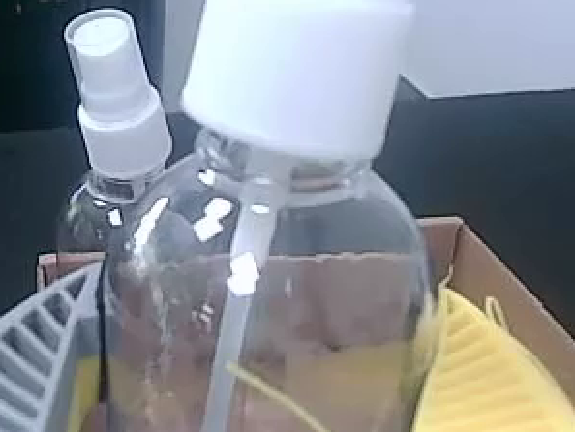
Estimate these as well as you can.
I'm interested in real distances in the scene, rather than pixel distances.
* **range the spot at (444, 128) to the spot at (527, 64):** 57.8 centimeters
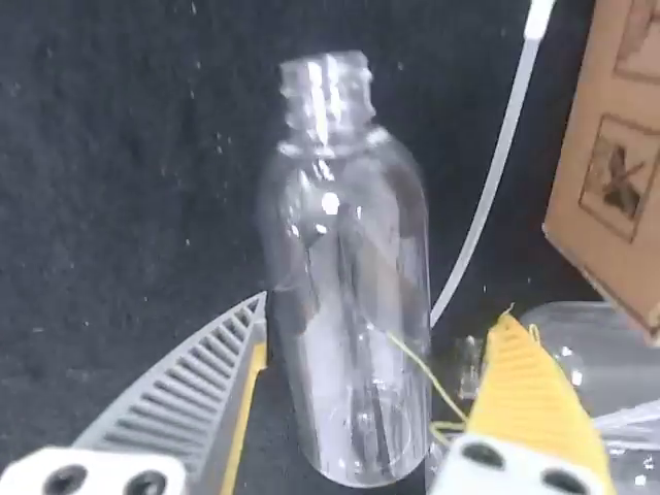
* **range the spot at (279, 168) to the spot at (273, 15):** 3.8 centimeters
